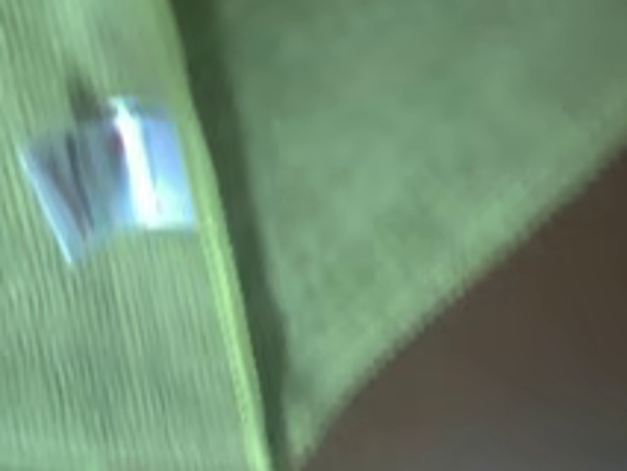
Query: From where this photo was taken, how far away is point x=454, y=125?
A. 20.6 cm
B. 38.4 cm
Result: A
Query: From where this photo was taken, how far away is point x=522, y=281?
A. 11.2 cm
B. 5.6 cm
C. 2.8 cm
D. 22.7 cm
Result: D
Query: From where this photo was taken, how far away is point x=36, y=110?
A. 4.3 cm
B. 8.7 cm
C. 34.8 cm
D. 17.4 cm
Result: D
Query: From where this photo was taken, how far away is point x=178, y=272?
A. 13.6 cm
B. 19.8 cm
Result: B
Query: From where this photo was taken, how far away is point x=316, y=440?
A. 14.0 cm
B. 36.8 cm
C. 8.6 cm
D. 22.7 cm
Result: D
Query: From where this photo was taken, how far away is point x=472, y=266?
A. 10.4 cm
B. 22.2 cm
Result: B
